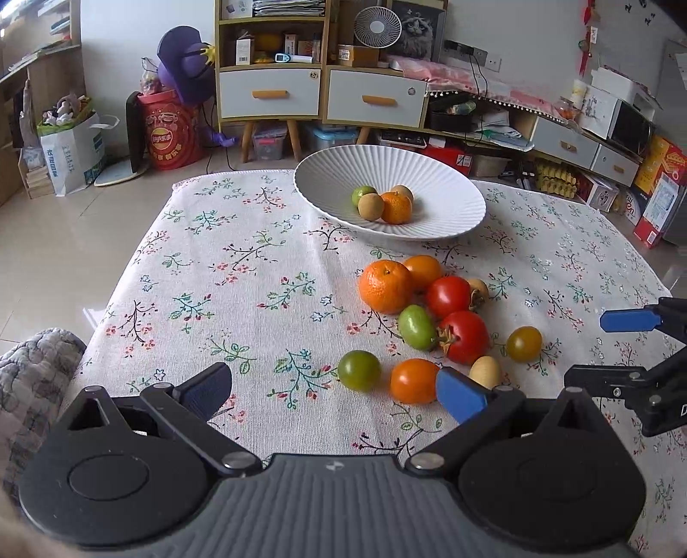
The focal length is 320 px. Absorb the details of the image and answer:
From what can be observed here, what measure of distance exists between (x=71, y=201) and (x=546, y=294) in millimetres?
1549

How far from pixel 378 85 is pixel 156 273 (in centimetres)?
104.2

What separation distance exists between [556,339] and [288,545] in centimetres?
29.0

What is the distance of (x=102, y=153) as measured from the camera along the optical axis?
106.9 centimetres

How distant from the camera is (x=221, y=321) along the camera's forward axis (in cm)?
23.1

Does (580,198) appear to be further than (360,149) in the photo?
Yes

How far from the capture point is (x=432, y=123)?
1.06m

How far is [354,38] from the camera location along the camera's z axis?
3.005 ft

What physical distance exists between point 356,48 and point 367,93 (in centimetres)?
17.6

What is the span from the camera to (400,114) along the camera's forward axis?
1.04 metres

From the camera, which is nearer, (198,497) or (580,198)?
(198,497)

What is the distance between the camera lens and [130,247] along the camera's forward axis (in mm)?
796

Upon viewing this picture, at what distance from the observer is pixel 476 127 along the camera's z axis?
1.08 meters

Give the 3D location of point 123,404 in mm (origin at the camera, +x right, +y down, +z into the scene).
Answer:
(-64, 34, 78)

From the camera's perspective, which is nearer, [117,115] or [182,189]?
[182,189]

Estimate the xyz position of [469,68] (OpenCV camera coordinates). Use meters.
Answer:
(0.602, -1.005, 1.071)

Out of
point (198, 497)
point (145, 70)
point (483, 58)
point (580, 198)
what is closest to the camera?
point (198, 497)

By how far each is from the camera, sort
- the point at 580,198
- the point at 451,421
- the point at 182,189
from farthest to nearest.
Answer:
the point at 580,198
the point at 182,189
the point at 451,421

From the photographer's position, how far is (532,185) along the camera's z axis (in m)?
1.20

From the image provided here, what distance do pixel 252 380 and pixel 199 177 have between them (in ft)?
1.04

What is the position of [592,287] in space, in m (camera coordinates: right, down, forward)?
(0.317, -0.008, 0.299)

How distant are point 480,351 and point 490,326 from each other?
51 mm

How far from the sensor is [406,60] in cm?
95.7
